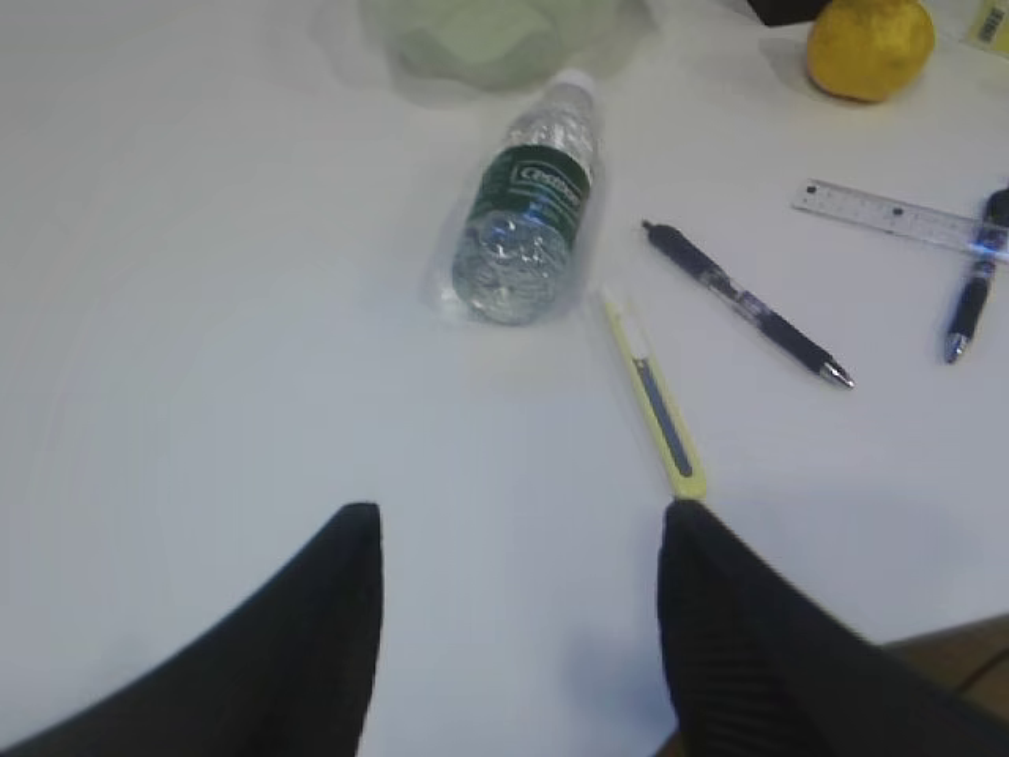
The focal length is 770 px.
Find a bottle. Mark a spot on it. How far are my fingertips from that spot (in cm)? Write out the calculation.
Where the fingertips would meet: at (520, 556), depth ≈ 12.0 cm
Bottle: at (513, 267), depth ≈ 38.5 cm
Ahead = object depth - fingertip depth = 38.5 - 12.0 = 26.5 cm
Right of the fingertips ≈ 0.2 cm
Down from the fingertips ≈ -7.4 cm
Straight-line distance = √(ahead² + right² + down²) = √(26.5² + 0.2² + (-7.4)²) = 27.5 cm
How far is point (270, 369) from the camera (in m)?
0.406
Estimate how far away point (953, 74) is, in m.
0.532
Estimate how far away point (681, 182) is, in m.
0.479
